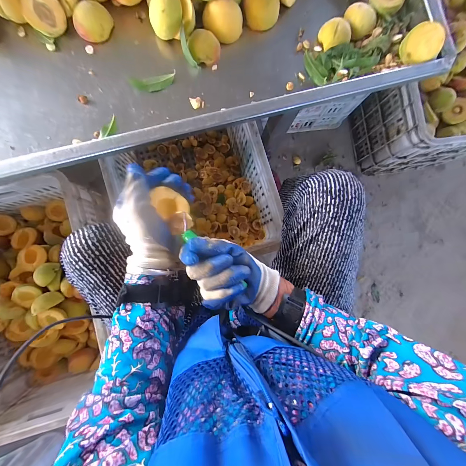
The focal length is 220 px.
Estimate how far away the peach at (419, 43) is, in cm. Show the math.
Endpoints: (400, 43), (444, 43)
Actual size: about 7.1 cm
Size in pixels = 444 - 400 = 44 px
Depth = focal length * actual size / size in pixels = 220 * 7.1 / 44 = 35.5 cm
